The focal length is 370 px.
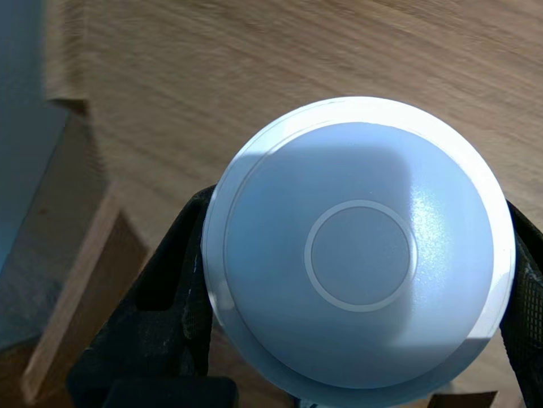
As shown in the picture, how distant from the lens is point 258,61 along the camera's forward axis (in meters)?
0.19

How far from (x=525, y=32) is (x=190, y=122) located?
0.572ft

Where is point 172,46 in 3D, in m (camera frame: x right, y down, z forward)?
(-0.053, -0.085, 0.201)

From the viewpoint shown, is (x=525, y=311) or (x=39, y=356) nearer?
(x=525, y=311)

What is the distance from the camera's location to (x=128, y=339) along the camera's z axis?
6.7 cm

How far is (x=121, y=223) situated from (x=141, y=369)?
0.20 meters

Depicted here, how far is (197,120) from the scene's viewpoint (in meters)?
0.20

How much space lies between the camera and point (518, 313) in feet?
0.25

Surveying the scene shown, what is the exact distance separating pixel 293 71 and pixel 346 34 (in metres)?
0.03

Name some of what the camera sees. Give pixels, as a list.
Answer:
- white round container (358, 249)

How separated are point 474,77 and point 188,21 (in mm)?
152

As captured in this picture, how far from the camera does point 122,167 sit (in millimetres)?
200

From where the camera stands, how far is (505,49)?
170 mm

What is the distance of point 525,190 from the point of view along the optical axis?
164 millimetres

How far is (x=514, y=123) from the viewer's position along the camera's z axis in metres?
0.17

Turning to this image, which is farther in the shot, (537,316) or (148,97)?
(148,97)

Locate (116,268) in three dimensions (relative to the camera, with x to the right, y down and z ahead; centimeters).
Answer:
(-10.8, 4.5, 26.5)

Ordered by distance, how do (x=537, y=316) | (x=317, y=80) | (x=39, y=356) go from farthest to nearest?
(x=39, y=356), (x=317, y=80), (x=537, y=316)
